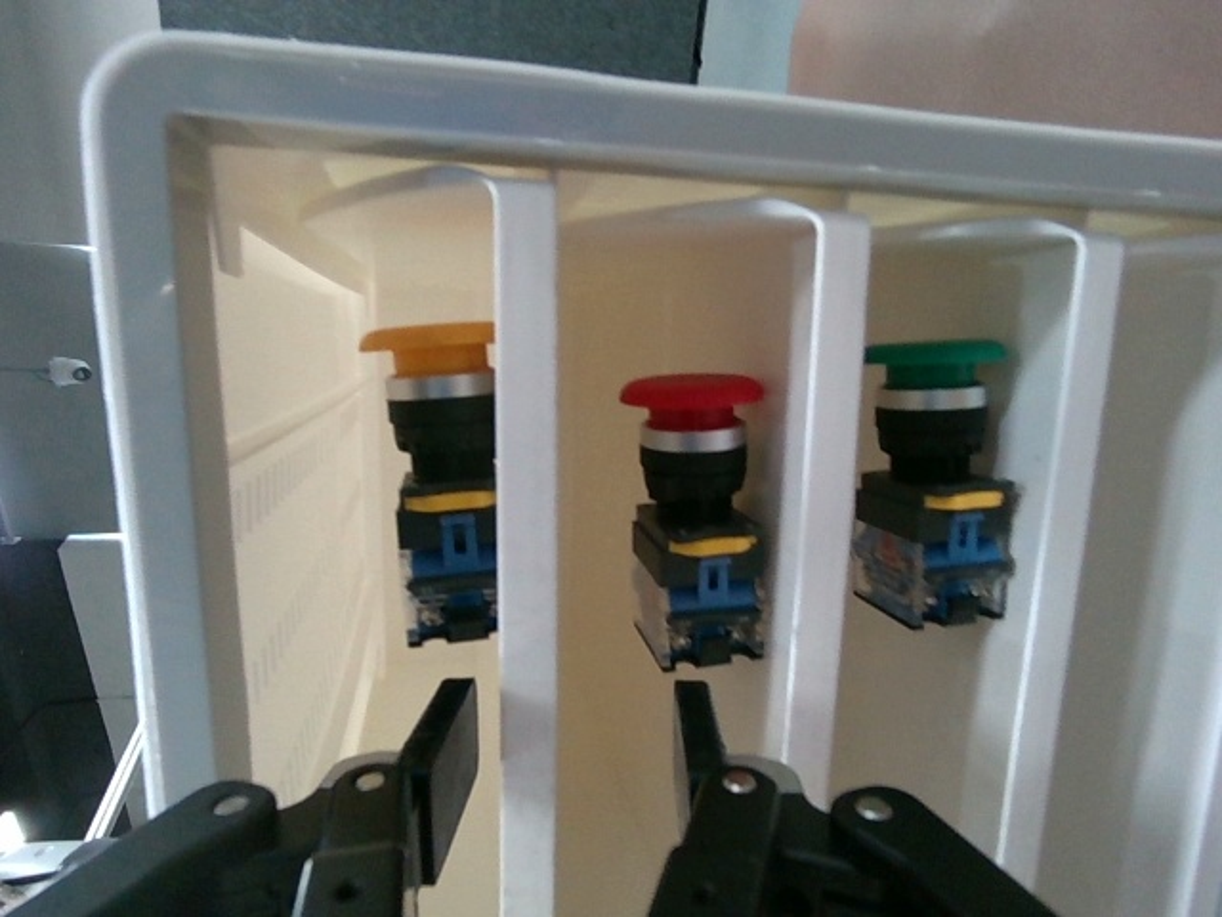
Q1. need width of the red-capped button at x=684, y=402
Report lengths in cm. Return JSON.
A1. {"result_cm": 1.5}

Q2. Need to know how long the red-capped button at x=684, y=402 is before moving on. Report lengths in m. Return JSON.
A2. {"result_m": 0.035}

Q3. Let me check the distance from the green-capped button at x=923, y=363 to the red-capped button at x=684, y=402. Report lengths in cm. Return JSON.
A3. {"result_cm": 6.4}

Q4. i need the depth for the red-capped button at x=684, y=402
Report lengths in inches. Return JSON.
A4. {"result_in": 7.5}

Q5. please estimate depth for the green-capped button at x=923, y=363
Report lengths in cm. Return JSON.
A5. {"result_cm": 19.4}

